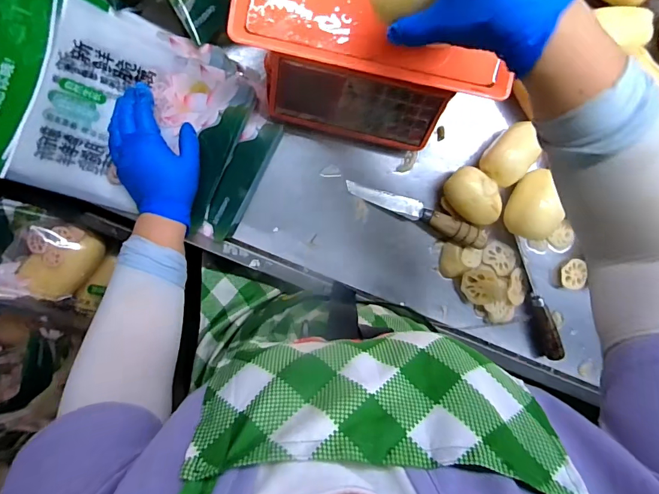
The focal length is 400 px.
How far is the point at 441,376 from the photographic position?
26.5 centimetres

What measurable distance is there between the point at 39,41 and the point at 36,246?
0.833 feet

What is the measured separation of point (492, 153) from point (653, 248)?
0.274 meters

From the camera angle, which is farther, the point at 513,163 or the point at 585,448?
the point at 513,163

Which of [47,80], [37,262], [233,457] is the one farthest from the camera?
[37,262]

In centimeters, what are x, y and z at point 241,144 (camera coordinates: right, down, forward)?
(-11.3, -13.2, 50.8)

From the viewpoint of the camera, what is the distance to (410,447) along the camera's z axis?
0.228 meters

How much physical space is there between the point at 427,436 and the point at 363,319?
20.2cm

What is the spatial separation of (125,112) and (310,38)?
0.230m

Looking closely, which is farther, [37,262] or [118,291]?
[37,262]

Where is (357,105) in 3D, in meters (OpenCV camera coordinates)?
(0.034, -0.170, 0.477)

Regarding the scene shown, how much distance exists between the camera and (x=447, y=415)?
0.239m

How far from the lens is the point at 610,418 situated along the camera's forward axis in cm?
26.1

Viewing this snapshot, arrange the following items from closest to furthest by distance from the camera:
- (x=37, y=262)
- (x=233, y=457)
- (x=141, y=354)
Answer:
(x=233, y=457), (x=141, y=354), (x=37, y=262)

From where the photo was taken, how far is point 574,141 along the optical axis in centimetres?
28.5

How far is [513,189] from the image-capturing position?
1.802 feet

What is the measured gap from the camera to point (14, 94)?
1.561 feet

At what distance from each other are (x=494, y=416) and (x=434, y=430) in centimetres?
3.8

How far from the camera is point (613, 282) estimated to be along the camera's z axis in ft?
1.007

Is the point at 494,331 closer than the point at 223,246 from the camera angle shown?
No

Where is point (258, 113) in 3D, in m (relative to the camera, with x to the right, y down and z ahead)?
(-0.091, -0.172, 0.509)

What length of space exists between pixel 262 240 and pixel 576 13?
0.409m

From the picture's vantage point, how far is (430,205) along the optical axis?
56.2cm
